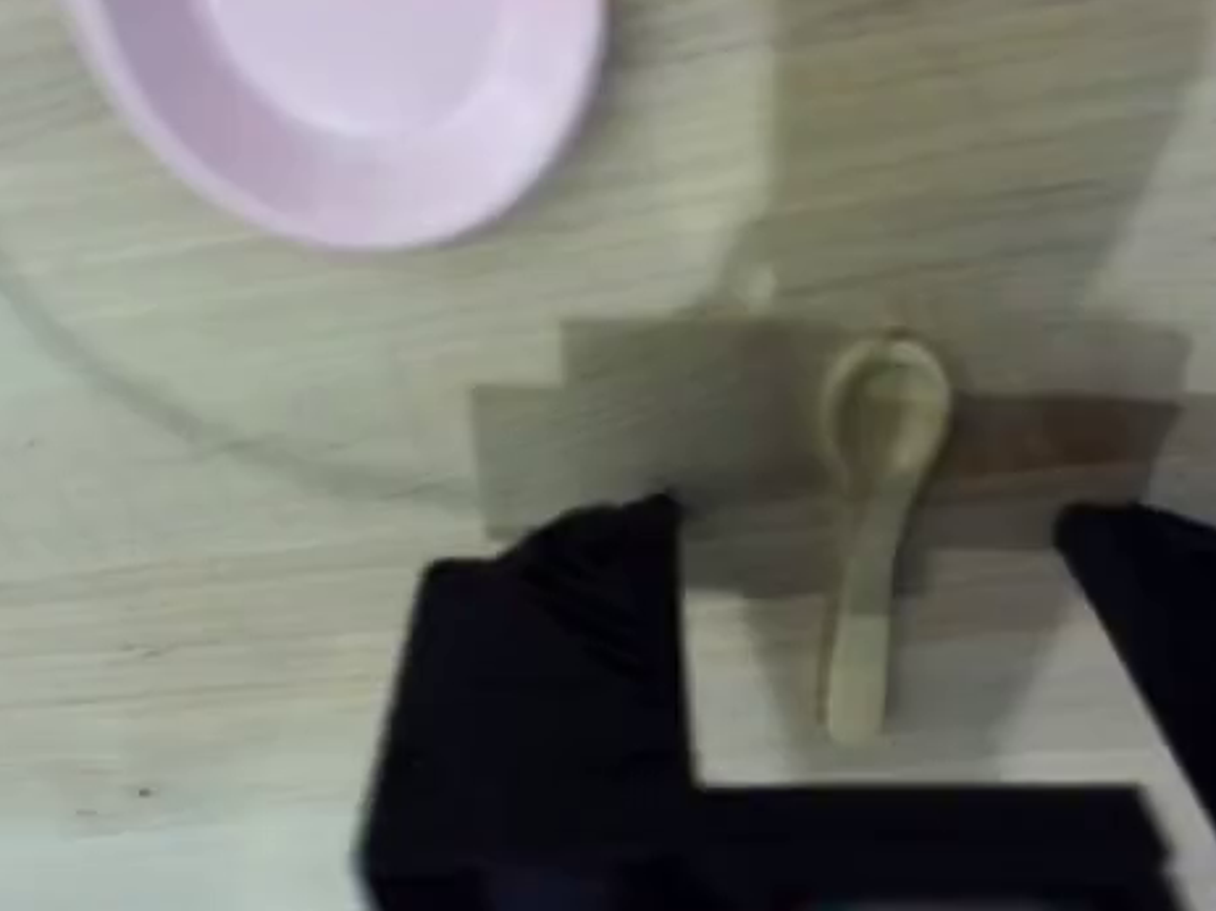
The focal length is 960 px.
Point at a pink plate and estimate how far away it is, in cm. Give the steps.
Pixel: (358, 98)
Opposite edges: (119, 108), (581, 108)
Span in the image = 581 - 119 = 462 px
Actual span ≈ 7.2 cm
Distance = focal length × actual span / span in the image = 960 × 7.2 / 462 = 15.0 cm
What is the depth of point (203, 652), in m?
0.228
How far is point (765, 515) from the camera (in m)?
0.206
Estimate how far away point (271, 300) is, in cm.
17.9
